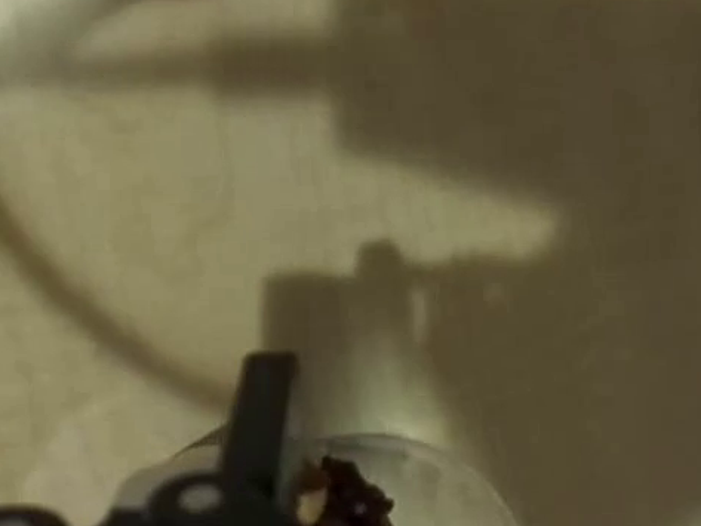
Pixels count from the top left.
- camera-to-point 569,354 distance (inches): 12.2
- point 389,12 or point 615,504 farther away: point 615,504
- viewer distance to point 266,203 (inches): 10.4
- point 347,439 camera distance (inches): 11.0
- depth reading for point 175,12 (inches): 9.9
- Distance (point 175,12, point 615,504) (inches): 7.5
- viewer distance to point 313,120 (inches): 10.6
